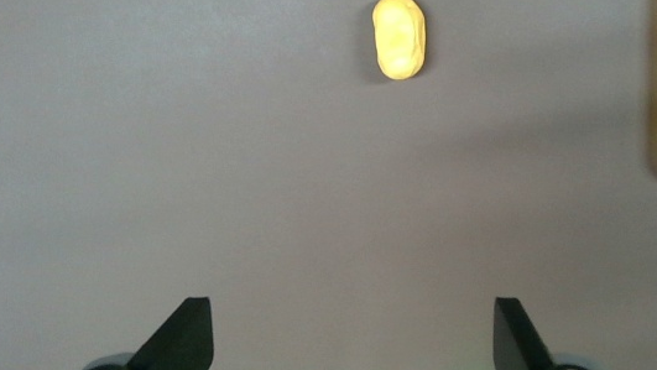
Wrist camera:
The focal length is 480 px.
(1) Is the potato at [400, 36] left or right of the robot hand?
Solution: right
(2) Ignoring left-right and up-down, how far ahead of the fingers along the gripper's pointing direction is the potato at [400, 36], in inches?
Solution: 15 in
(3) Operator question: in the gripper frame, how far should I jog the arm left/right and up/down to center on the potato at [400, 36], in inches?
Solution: 1 in to the right; 6 in up
